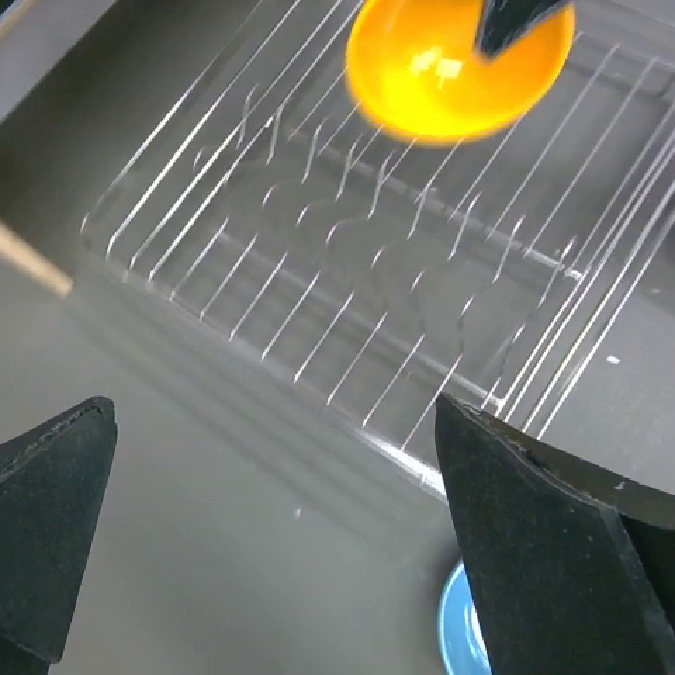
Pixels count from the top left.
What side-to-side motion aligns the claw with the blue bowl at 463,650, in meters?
right 0.121 m
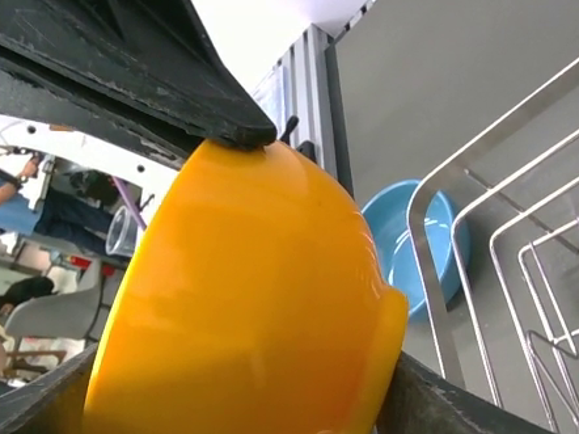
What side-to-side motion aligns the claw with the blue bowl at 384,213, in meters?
right 0.115 m
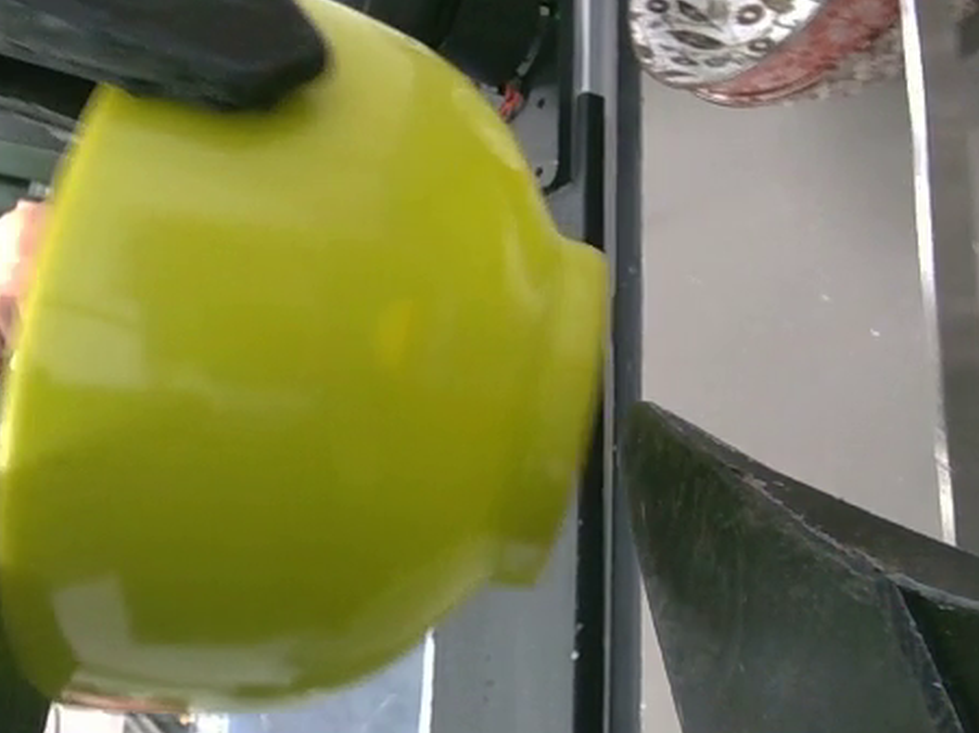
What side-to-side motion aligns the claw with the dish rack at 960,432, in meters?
right 0.104 m
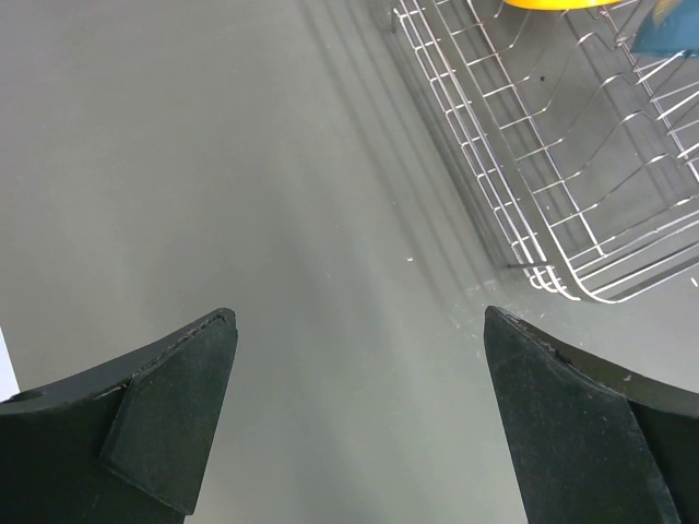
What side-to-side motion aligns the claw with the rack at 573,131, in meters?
right 0.192 m
